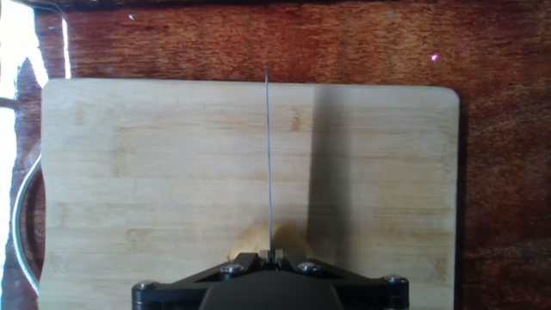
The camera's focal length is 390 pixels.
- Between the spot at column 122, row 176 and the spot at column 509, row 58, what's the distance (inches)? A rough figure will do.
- My estimate is 13 inches.
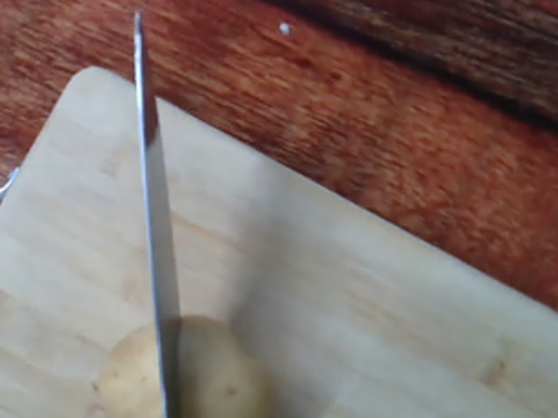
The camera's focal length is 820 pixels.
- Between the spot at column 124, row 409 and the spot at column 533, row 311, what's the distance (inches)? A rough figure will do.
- My estimate is 7 inches.
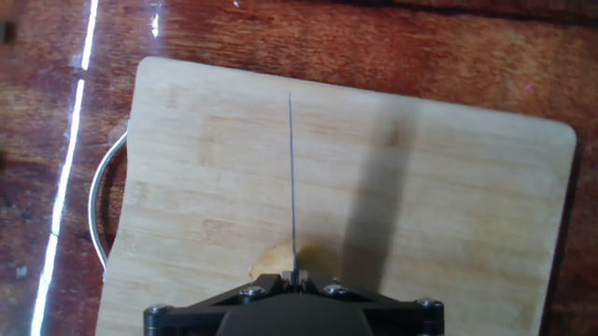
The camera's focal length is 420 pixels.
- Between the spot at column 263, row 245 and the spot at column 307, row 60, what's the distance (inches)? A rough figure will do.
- My estimate is 6 inches.
